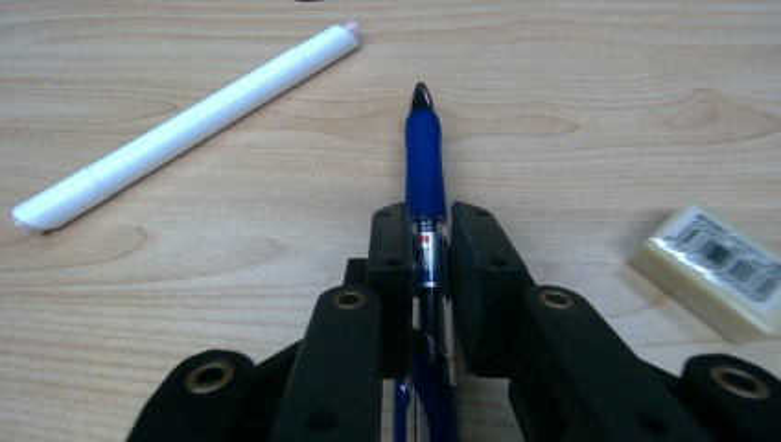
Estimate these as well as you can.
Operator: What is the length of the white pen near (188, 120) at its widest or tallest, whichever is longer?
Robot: about 143 millimeters
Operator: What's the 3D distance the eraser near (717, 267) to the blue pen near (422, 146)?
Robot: about 82 millimeters
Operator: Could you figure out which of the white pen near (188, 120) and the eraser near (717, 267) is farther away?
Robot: the white pen
